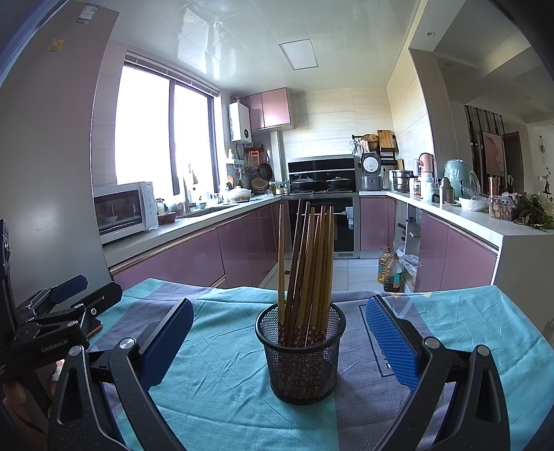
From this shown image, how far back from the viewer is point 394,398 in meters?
0.159

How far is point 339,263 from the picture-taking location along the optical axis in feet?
7.604

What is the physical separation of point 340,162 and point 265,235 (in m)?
1.387

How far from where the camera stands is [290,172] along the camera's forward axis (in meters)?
2.717

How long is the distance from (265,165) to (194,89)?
142.6 cm

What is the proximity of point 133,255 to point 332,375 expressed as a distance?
0.752 meters

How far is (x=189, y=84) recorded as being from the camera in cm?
159.3

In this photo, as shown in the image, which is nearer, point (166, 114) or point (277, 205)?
point (166, 114)

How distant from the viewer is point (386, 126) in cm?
226.0

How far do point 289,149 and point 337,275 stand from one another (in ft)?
5.883

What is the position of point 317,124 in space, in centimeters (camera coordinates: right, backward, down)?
(52.0, -252.3, -155.6)

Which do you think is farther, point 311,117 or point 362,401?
point 311,117

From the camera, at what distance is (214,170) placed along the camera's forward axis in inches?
90.01

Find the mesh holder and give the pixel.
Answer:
(300,354)

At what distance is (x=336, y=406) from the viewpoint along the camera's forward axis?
0.557ft

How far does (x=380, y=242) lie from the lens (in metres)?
2.242

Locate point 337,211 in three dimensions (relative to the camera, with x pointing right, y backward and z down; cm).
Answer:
(65.2, -228.6, -32.7)

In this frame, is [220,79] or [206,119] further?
[206,119]
